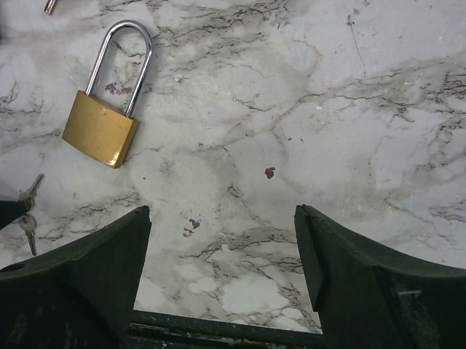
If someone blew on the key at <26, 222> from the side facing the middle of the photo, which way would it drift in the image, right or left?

left

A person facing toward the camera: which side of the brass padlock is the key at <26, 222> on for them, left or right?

right

